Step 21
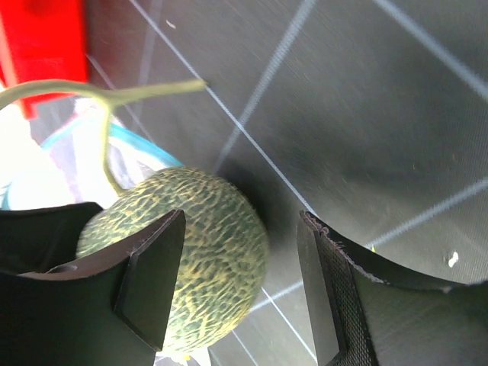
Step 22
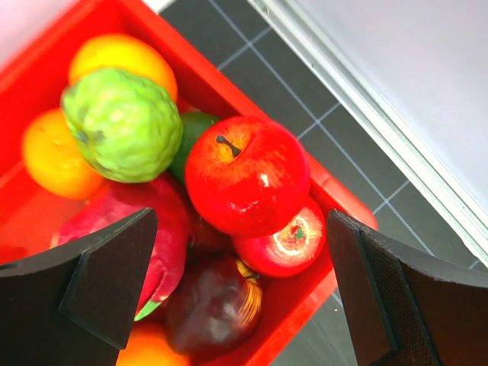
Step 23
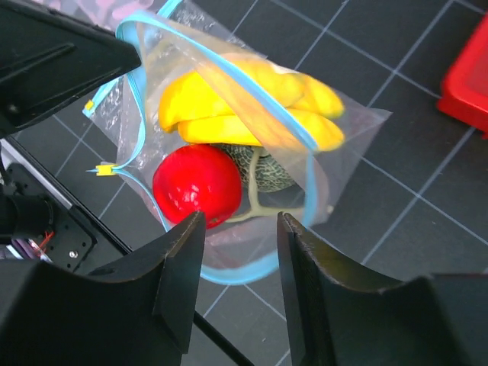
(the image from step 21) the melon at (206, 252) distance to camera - 16.1cm
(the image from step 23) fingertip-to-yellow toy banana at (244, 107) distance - 7.6cm
